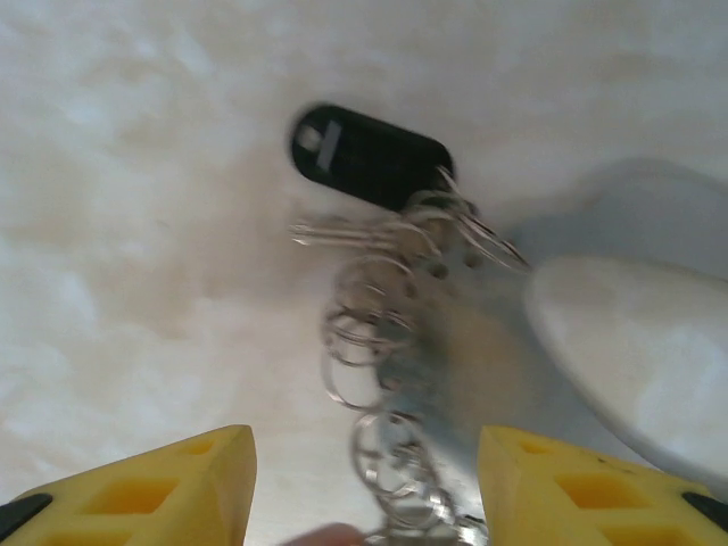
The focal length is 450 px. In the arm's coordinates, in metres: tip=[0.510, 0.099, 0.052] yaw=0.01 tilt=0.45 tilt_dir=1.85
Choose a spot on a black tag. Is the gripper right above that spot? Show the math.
Black tag: at (372, 159)
Spot straight below the gripper: (382, 394)
Error right in the picture ≈ -0.002 m
Error up in the picture ≈ 0.068 m
Picture right, in the arm's axes = (cos(yaw), sin(yaw)) = (cos(0.01), sin(0.01)) = (1.000, 0.010)
Picture up, in the arm's axes = (-sin(yaw), cos(yaw)) = (-0.010, 1.000)
Move = error right × picture right + error up × picture up = -0.002 × (1.000, 0.010) + 0.068 × (-0.010, 1.000) = (-0.003, 0.068) m
New position = tip + move = (0.510, 0.099) + (-0.003, 0.068) = (0.507, 0.167) m
Length of the move = √((-0.003)² + 0.068²) = 0.068 m
Lined up (within 0.02 m)? 0.068 ≥ 0.02, so no
